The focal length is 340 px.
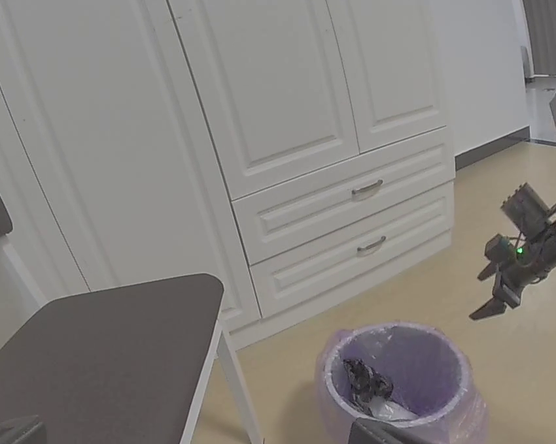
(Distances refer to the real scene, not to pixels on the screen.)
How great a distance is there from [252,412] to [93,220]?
1.788 ft

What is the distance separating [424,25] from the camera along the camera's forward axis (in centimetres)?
97.2

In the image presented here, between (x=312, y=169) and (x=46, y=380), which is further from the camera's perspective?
(x=312, y=169)

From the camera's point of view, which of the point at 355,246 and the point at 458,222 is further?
the point at 458,222

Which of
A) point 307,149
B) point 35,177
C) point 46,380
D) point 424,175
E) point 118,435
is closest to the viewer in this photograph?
point 118,435

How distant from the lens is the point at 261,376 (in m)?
0.857

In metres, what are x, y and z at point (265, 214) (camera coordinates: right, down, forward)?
(-0.030, -0.020, 0.879)

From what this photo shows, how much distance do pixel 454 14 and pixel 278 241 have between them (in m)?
1.746

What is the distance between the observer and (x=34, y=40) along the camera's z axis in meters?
0.540

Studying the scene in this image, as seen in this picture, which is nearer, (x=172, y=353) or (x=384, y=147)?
(x=172, y=353)

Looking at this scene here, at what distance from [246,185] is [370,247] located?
46.4cm

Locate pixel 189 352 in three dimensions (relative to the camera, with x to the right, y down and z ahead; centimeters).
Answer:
(-9.6, 14.6, 35.3)

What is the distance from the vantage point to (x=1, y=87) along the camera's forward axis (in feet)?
1.737

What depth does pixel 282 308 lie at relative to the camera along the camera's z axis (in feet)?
3.232

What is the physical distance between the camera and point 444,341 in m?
0.554

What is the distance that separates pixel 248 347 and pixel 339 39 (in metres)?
0.895

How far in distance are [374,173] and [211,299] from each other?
27.67 inches

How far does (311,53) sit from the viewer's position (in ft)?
2.722

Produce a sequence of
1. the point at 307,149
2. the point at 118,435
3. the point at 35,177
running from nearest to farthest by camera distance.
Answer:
the point at 118,435 < the point at 35,177 < the point at 307,149

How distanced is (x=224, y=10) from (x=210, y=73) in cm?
15.4

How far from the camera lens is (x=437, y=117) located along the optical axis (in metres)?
1.072

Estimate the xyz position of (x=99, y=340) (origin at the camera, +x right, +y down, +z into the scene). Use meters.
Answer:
(-0.234, 0.159, 0.392)

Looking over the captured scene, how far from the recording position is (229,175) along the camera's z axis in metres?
0.810
